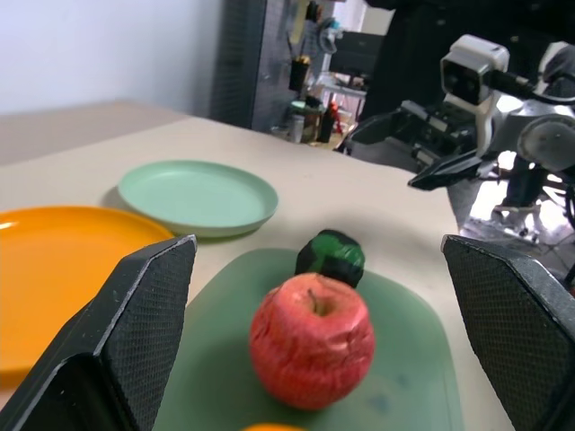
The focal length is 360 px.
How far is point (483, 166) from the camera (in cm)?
33.5
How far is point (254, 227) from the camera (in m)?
0.40
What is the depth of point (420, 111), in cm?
33.6
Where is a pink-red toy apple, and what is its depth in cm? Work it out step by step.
Location: (311, 339)
Edges: (281, 285), (343, 397)
Span in pixels = sqrt((343 - 281)**2 + (397 - 285)**2) = 128 px
True span ~ 7.2 cm
Distance = focal length * true span / span in pixels = 360 * 7.2 / 128 = 20.2 cm
